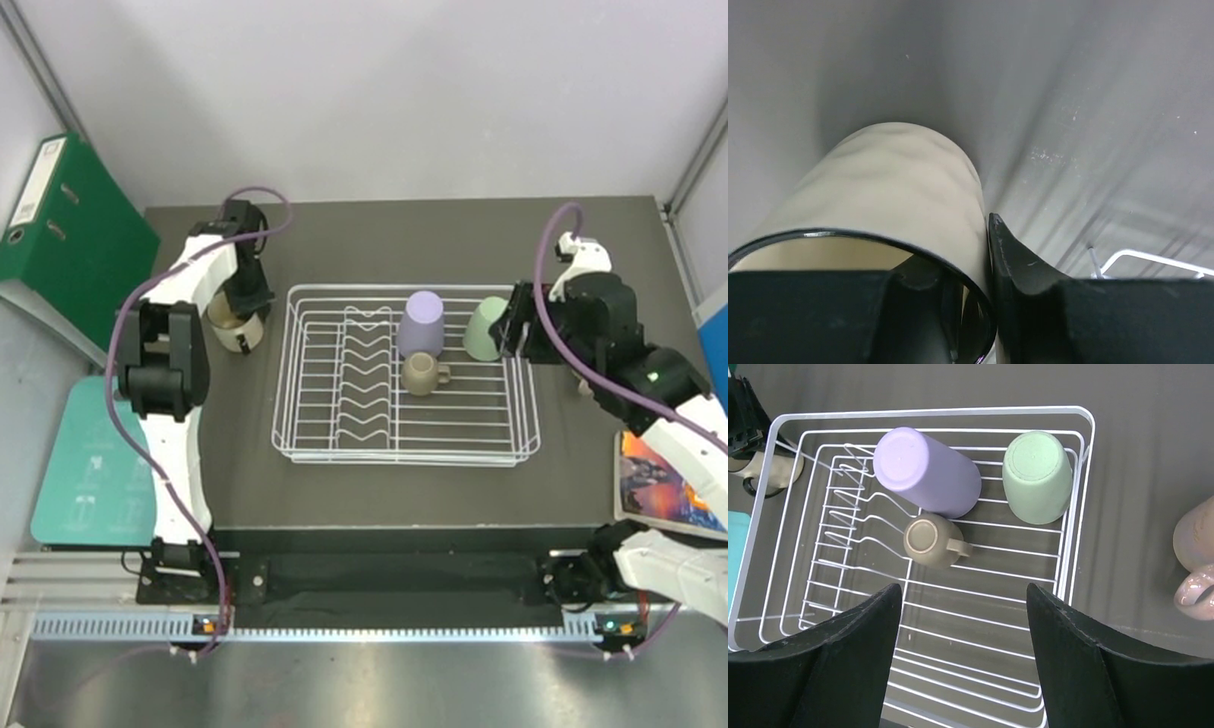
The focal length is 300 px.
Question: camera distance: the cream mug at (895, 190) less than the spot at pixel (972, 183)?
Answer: Yes.

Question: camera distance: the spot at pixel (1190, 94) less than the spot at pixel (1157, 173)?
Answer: Yes.

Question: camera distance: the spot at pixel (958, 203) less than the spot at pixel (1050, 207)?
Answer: Yes.

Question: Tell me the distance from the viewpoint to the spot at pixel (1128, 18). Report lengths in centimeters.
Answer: 12.0 cm.

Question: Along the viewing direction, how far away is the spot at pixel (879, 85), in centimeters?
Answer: 13.5 cm.

